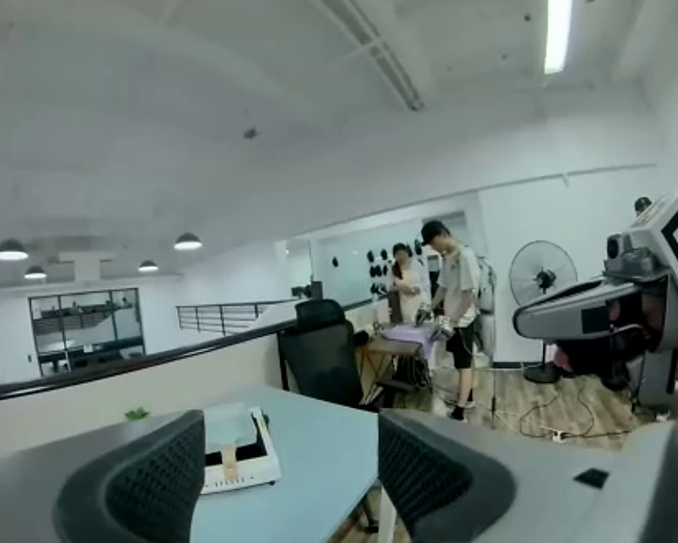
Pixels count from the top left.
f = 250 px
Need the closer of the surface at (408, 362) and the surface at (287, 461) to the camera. Going with the surface at (287, 461).
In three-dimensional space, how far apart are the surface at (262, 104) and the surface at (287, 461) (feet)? 11.9 feet or so.
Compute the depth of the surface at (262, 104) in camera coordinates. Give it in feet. About 9.3 feet from the camera.
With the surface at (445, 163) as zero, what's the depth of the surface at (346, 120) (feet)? The surface at (346, 120) is 1.7 feet farther back.
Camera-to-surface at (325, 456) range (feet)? 2.0 feet, roughly.
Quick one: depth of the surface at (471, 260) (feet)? Depth: 6.2 feet.
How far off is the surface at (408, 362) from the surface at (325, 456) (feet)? That's roughly 7.5 feet.
